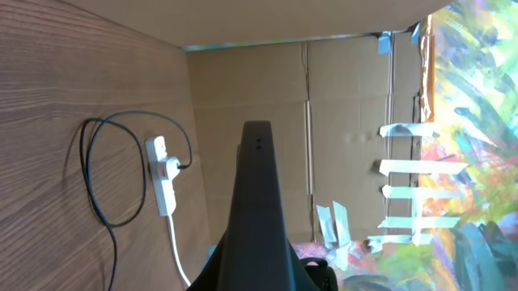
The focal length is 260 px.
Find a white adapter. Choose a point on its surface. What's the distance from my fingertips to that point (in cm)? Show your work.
Where the fingertips would meet: at (256, 238), depth ≈ 9.5 cm
White adapter: at (164, 165), depth ≈ 63.3 cm
Forward = object depth − fingertip depth = 63.3 − 9.5 = 53.8 cm
Right of the fingertips ≈ -22.8 cm
Down from the fingertips ≈ 1.3 cm
Distance = √(forward² + right² + down²) = √(53.8² + (-22.8)² + 1.3²) = 58.4 cm
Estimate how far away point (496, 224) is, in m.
1.06
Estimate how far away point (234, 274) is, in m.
0.07
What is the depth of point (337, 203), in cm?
107.1
